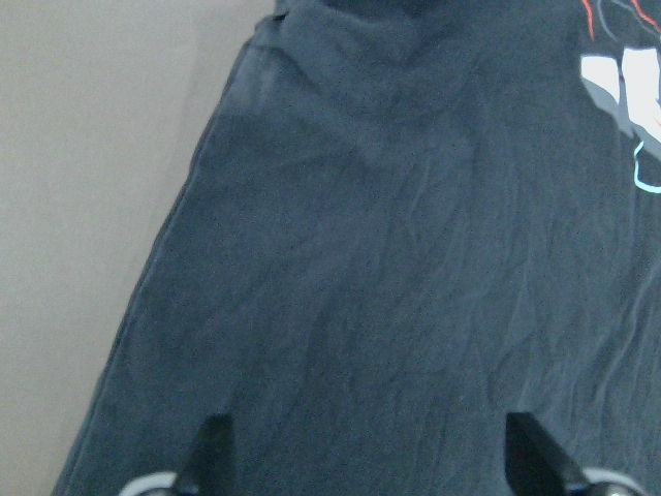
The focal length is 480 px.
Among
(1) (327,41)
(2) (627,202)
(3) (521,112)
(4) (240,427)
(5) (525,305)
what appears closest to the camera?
(4) (240,427)

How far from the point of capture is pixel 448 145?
253 millimetres

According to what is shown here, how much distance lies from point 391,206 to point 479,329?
7.5cm

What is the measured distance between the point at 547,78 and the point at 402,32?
0.327 feet

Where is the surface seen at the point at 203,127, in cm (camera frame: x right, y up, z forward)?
(-5.4, 5.2, 20.5)

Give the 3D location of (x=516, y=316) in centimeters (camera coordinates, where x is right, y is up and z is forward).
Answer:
(9.7, -3.5, 25.1)

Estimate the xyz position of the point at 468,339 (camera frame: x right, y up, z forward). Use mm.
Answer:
(67, -43, 235)

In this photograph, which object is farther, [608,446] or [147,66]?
[608,446]

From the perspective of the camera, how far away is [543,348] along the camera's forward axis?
0.841ft

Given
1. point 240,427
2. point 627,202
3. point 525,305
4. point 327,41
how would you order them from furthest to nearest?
point 627,202, point 525,305, point 327,41, point 240,427

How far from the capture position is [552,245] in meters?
0.273

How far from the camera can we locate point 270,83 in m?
0.216

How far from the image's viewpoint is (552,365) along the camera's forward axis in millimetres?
256

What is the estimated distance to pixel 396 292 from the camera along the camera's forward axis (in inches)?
8.82

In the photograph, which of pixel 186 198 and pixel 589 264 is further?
pixel 589 264

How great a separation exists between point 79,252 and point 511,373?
20.5 cm

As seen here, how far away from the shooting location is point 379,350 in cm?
21.6

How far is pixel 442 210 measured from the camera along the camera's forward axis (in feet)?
0.797

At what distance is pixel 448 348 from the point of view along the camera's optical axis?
0.229 metres

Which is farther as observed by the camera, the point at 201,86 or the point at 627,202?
the point at 627,202

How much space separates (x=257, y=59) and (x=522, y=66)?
0.516 feet

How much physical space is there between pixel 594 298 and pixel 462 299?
9.8 centimetres

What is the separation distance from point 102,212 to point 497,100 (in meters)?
0.212
